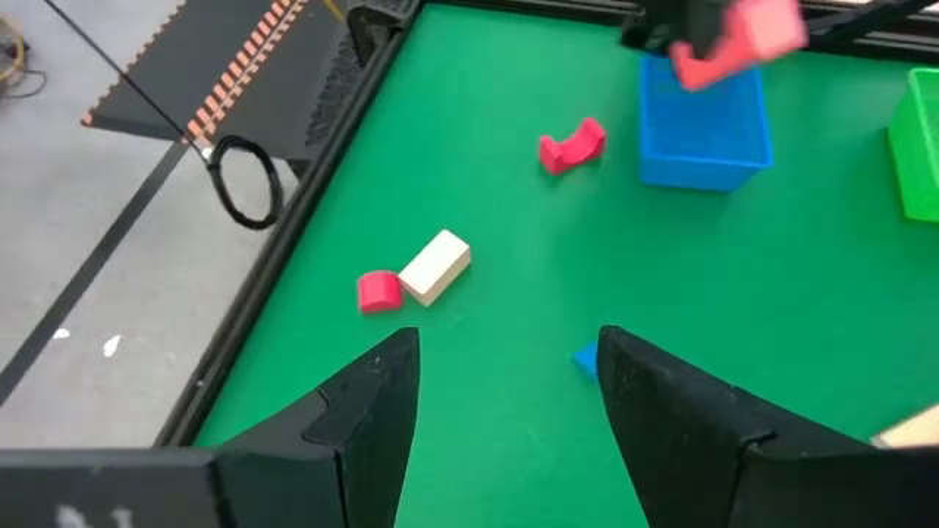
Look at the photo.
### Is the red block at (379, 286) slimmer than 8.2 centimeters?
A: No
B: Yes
B

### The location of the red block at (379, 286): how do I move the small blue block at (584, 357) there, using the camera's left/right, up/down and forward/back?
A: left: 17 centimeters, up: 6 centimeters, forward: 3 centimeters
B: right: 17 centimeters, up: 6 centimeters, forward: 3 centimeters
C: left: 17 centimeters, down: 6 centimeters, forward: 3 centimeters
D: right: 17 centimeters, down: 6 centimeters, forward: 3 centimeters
A

